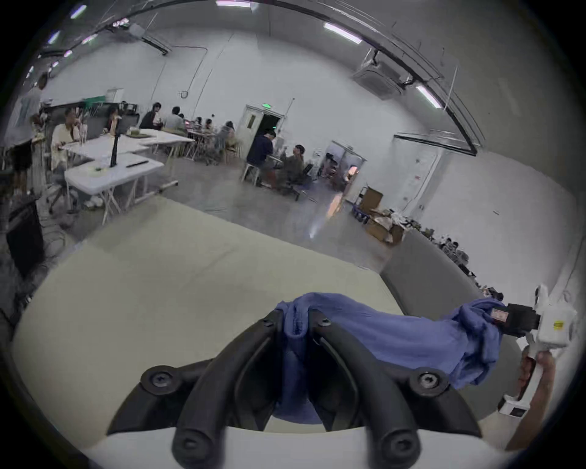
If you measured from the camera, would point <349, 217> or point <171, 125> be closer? Point <171, 125>
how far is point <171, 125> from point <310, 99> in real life Roughly 4.74 m
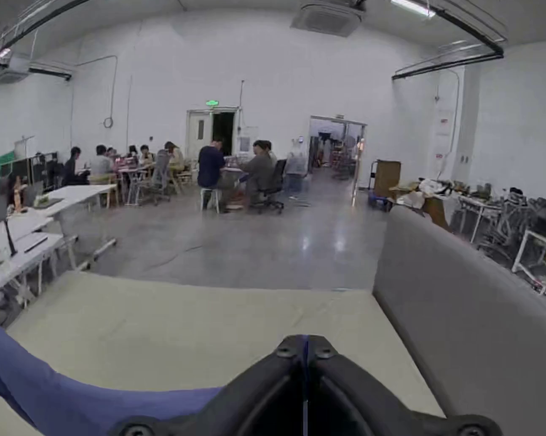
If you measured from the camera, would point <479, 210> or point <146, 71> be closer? Point <479, 210>
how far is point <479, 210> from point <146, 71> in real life Roughly 8.96 m
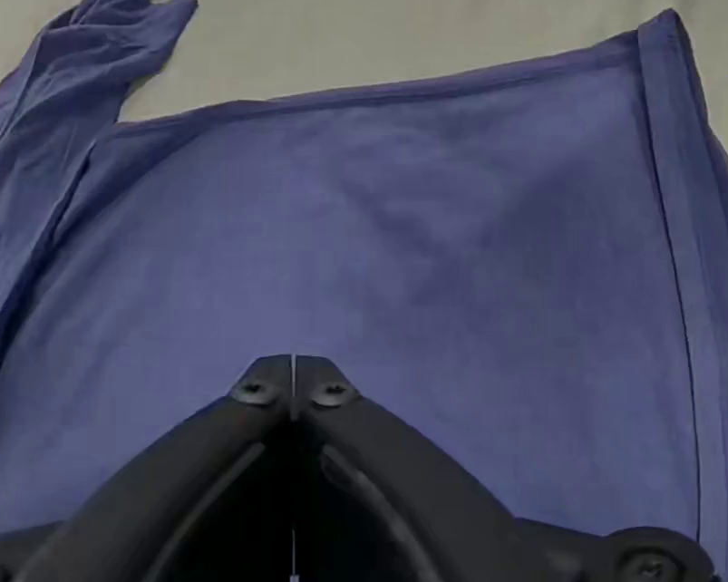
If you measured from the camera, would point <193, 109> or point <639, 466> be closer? Point <639, 466>
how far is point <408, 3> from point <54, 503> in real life Roughly 0.33 m
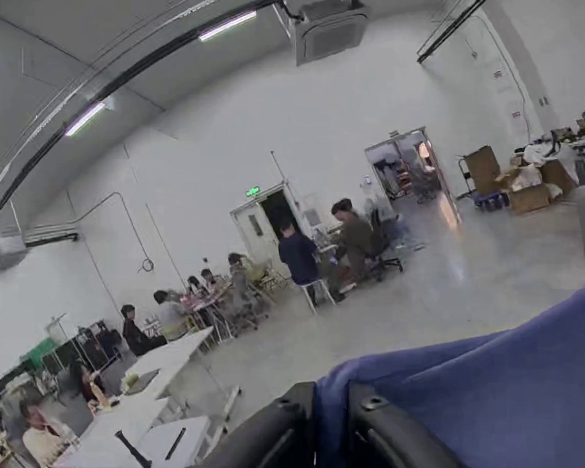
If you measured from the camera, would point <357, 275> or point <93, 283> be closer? Point <357, 275>
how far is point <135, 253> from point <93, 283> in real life Roughly 1.86 m
